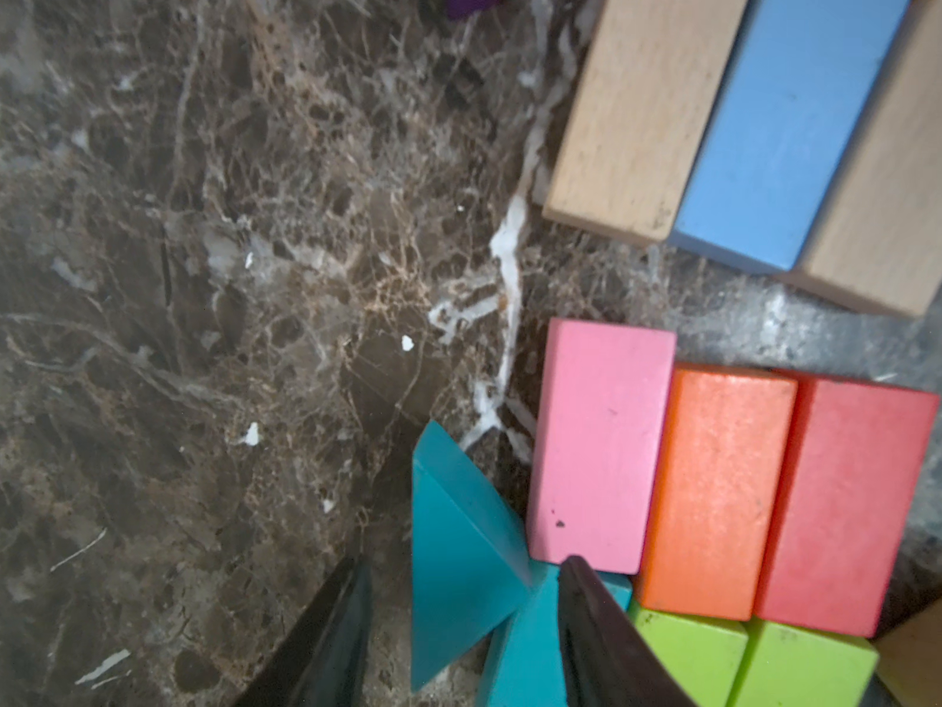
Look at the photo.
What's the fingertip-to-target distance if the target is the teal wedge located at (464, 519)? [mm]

approx. 17mm

